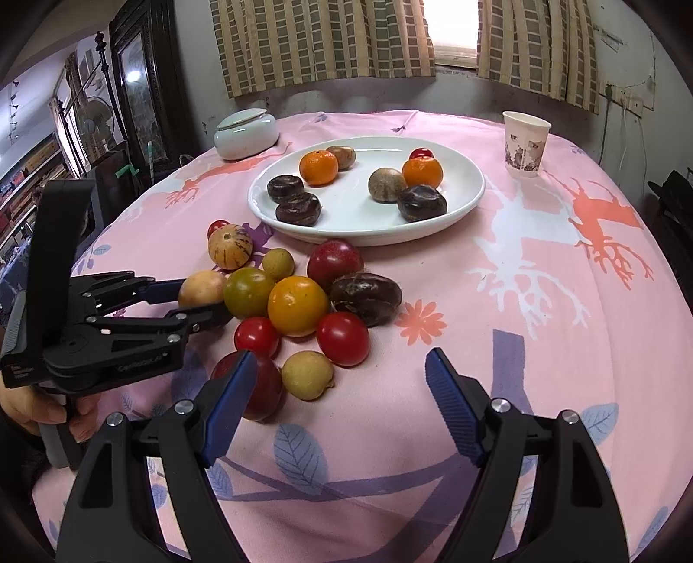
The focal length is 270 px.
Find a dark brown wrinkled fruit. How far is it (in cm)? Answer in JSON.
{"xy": [369, 296], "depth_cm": 14.8}
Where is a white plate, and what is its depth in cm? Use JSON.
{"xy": [350, 215], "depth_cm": 25.4}
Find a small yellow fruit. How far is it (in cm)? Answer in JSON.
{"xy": [306, 372], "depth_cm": 13.3}
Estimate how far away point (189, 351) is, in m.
0.17
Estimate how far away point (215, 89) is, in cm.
101.7
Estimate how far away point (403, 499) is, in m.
0.10
